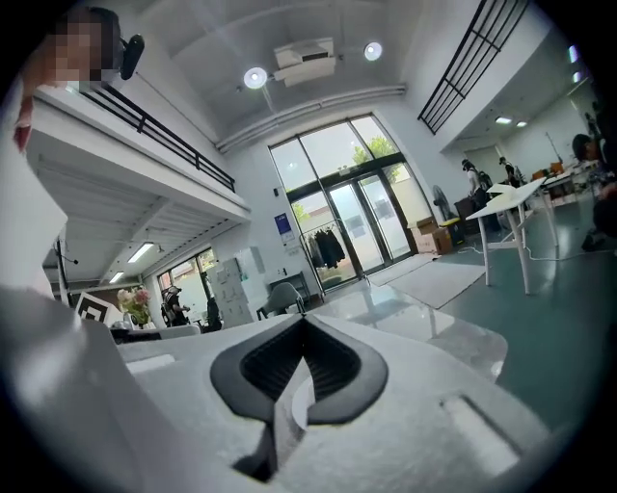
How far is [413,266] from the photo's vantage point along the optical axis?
2.600 metres

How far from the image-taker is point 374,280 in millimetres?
2912

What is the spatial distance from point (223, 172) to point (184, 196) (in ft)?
6.512

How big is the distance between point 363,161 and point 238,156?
3.688m

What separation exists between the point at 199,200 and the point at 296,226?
2.105m

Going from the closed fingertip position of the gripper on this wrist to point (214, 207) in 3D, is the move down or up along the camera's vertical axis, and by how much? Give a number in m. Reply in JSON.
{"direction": "up", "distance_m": 0.743}

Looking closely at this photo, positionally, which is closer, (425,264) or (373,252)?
(425,264)

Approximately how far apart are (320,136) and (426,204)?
11.926 ft

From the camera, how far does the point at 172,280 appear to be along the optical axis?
416.8cm

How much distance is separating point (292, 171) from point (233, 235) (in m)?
2.399

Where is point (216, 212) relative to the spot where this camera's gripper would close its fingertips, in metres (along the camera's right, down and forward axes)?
(-1.750, -0.699, 2.477)

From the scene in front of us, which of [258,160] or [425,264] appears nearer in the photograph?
[425,264]

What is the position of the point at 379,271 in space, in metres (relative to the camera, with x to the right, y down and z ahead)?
(1.808, 0.641, 3.341)

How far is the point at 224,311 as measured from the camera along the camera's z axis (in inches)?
127.94

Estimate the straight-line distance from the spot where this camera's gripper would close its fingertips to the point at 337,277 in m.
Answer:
3.658

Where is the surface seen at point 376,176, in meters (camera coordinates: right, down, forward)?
(1.926, -1.867, 3.545)

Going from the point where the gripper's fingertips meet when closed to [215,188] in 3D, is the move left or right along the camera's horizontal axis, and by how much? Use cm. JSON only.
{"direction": "left", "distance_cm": 164.7}

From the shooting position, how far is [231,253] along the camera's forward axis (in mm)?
3686

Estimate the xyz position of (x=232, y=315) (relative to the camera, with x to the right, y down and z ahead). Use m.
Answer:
(-1.804, 1.744, 3.199)

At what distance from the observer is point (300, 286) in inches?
129.00

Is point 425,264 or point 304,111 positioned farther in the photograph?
point 304,111

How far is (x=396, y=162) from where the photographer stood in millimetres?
3383

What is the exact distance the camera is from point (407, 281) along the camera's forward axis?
2.125 metres

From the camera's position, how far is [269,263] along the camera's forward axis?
347.9 centimetres

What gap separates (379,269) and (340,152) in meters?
3.362
